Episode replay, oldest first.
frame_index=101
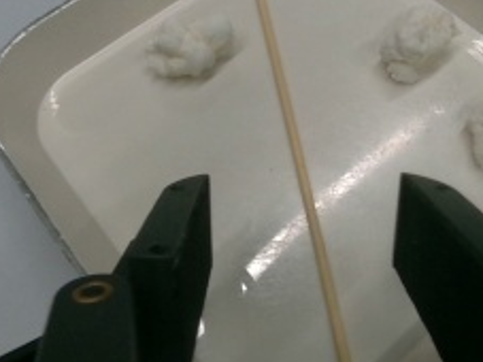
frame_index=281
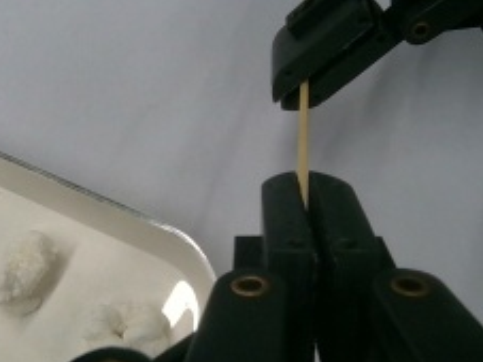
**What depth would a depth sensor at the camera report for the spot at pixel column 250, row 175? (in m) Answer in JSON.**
{"estimate_m": 0.178}

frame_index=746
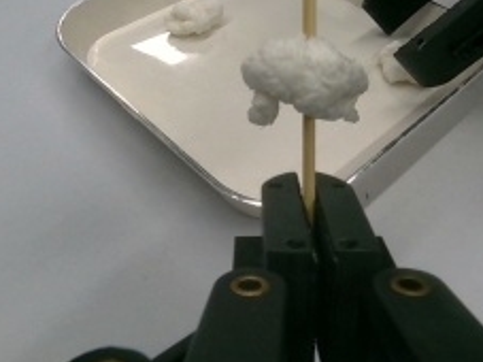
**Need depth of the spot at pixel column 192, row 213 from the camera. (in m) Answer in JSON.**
{"estimate_m": 0.164}

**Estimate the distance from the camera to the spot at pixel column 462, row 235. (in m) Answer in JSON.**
{"estimate_m": 0.161}

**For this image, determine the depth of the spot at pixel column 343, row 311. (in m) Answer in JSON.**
{"estimate_m": 0.072}

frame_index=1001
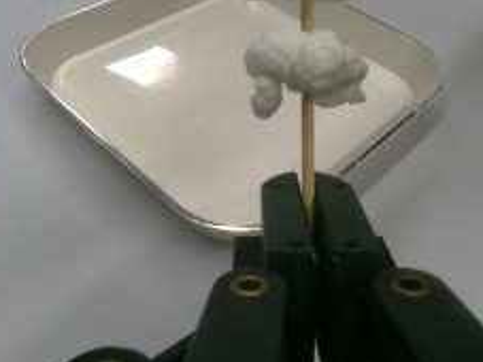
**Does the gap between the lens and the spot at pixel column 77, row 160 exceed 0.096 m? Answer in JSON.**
{"estimate": true}

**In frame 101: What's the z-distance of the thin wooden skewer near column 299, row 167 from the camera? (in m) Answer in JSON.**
{"estimate_m": 0.136}

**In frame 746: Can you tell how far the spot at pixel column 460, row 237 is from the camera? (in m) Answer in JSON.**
{"estimate_m": 0.160}

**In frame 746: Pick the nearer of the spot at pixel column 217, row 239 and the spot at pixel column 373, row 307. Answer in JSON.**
{"estimate": "spot at pixel column 373, row 307"}

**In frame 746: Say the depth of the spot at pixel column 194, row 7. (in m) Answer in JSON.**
{"estimate_m": 0.223}

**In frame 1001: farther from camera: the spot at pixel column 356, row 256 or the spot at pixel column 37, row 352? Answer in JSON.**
{"estimate": "spot at pixel column 37, row 352"}

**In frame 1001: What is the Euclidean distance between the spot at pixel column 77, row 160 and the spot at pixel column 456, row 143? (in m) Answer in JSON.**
{"estimate_m": 0.163}

